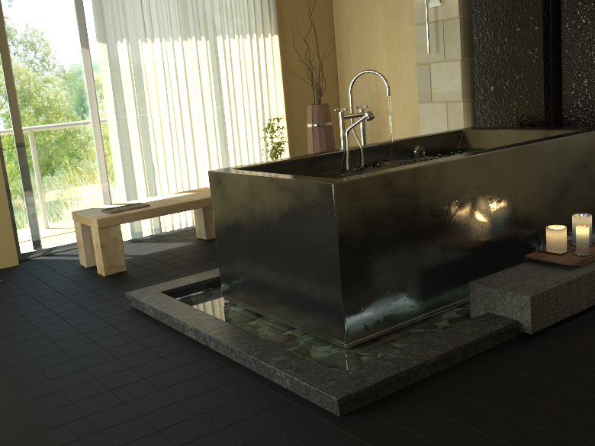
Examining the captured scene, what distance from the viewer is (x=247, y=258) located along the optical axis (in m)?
3.47

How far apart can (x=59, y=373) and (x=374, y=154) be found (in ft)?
7.35

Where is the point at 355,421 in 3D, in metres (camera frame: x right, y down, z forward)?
(0.20, 0.69, 2.36)

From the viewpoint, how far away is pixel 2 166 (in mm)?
5159

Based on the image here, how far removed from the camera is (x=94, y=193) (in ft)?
18.4

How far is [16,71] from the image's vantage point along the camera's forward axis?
16.9ft

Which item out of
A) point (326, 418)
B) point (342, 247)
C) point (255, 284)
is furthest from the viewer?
point (255, 284)

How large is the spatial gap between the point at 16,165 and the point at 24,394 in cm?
287

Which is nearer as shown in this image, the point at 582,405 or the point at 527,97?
the point at 582,405

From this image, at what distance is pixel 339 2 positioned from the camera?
258 inches

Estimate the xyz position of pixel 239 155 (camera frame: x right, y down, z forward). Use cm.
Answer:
(-53, -61, 618)

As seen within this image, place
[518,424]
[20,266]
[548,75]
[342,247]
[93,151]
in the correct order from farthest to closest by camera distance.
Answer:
[93,151], [20,266], [548,75], [342,247], [518,424]

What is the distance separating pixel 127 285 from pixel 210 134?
204cm

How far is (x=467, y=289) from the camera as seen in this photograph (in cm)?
336

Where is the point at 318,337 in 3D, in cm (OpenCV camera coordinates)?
(10, 52, 309)

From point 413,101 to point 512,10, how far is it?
4.75 ft

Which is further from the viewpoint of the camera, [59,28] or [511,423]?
[59,28]

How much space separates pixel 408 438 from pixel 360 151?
2.23m

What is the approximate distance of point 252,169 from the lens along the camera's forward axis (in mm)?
3689

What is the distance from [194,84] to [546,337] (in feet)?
12.7

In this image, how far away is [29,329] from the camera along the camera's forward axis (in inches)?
143

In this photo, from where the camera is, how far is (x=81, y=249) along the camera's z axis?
16.1 feet

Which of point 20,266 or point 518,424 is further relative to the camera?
point 20,266
